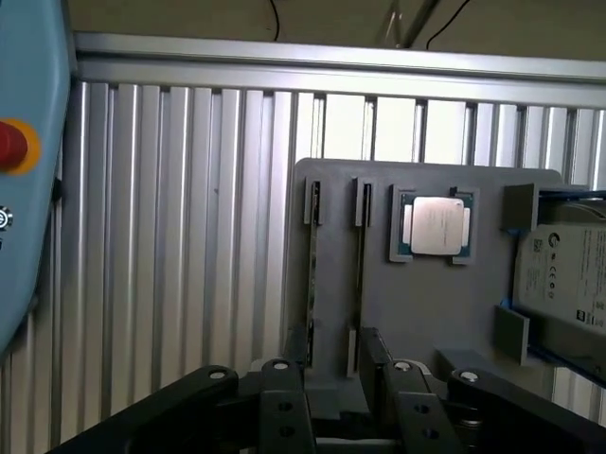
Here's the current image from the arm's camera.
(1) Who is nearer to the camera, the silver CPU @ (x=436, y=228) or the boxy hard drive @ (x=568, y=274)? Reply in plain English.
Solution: Of the two, the silver CPU @ (x=436, y=228) and the boxy hard drive @ (x=568, y=274), the one nearest the camera is the boxy hard drive.
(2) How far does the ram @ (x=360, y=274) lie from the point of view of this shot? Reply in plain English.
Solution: Along the camera's viewing axis, the ram @ (x=360, y=274) is 28.6 cm out.
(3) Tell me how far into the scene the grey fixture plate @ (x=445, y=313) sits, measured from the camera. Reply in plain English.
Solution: The distance between the lens and the grey fixture plate @ (x=445, y=313) is 29.0 cm.
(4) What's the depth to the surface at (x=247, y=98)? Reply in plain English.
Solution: From the lens, the surface at (x=247, y=98) is about 29.1 cm away.
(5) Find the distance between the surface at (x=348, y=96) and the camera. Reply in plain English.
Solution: The image puts the surface at (x=348, y=96) at a depth of 29.1 cm.
